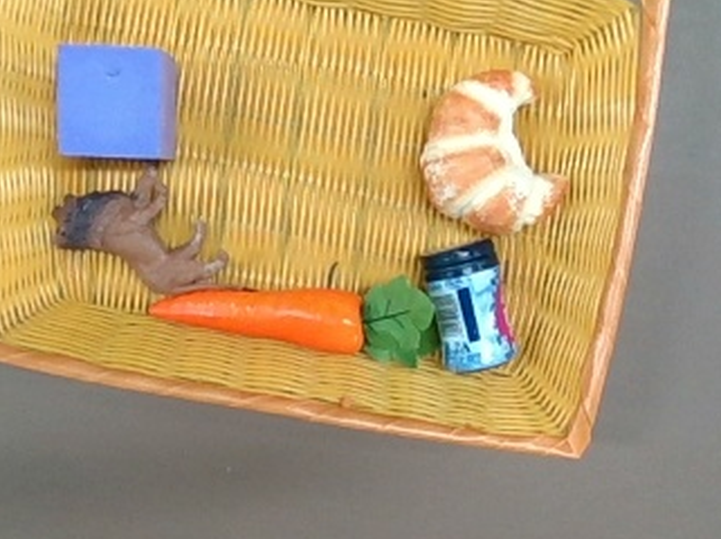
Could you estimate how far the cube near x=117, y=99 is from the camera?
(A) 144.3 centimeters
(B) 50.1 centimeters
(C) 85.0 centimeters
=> (B)
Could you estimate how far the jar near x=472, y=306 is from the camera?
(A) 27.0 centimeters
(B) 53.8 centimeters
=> (B)
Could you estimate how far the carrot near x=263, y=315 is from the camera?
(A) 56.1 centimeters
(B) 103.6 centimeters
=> (A)
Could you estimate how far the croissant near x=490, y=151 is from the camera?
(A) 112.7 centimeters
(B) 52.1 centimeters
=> (B)
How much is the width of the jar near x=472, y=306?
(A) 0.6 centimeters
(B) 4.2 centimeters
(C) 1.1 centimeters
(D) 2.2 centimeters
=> (B)
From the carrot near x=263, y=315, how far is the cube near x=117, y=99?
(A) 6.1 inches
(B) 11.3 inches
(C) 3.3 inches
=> (A)
